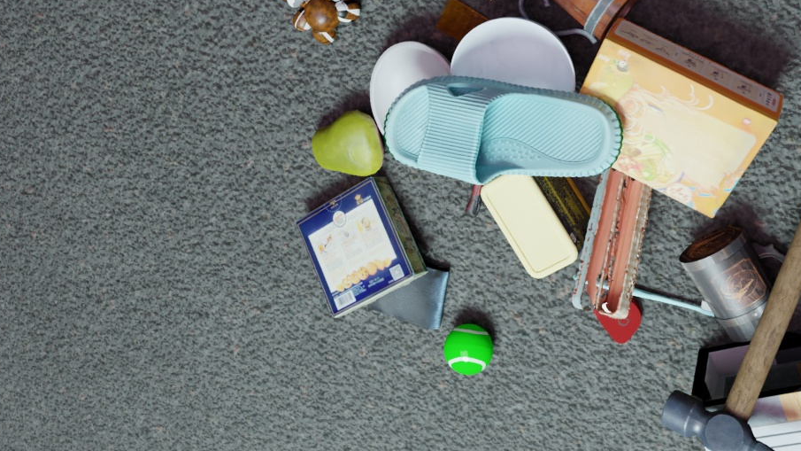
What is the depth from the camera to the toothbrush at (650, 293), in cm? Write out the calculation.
Edge pixels: (574, 291), (713, 313)
Real span parallel to the image plane: about 17.3 cm
Span in pixels = sqrt((713 - 574)^2 + (313 - 291)^2) = 141 px
Focal length: about 810 px
Distance from the camera = focal length * real span / span in pixels = 810 * 17.3 / 141 = 99.4 cm
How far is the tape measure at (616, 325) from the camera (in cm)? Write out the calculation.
Edge pixels: (597, 320), (640, 308)
Real span parallel to the image plane: about 5.6 cm
Span in pixels = sqrt((640 - 597)^2 + (320 - 308)^2) = 45 px
Distance from the camera = focal length * real span / span in pixels = 810 * 5.6 / 45 = 100.8 cm
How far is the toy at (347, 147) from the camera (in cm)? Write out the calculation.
Edge pixels: (311, 143), (382, 143)
Real span parallel to the image plane: about 9.4 cm
Span in pixels = 382 - 311 = 71 px
Distance from the camera = focal length * real span / span in pixels = 810 * 9.4 / 71 = 107.2 cm
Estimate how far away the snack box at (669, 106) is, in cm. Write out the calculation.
Edge pixels: (586, 75), (754, 159)
Real span parallel to the image plane: about 20.7 cm
Span in pixels = sqrt((754 - 586)^2 + (159 - 75)^2) = 188 px
Distance from the camera = focal length * real span / span in pixels = 810 * 20.7 / 188 = 89.2 cm
